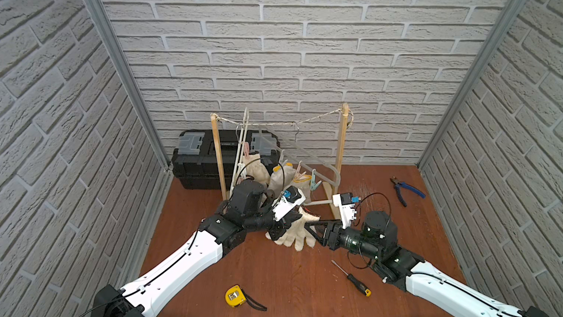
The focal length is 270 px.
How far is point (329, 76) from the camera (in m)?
0.953
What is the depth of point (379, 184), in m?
1.160
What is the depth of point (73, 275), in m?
0.715
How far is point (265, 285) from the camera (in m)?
0.884
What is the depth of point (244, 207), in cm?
58.5
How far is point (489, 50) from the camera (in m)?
0.846
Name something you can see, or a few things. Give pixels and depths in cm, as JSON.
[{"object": "blue handled pliers", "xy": [398, 185], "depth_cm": 114.7}, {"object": "yellow tape measure", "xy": [235, 295], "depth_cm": 83.3}]
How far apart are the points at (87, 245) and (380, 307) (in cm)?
89.5
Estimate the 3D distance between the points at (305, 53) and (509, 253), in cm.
87.4
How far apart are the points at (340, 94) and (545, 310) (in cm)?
86.7
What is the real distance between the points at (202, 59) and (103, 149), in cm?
43.4
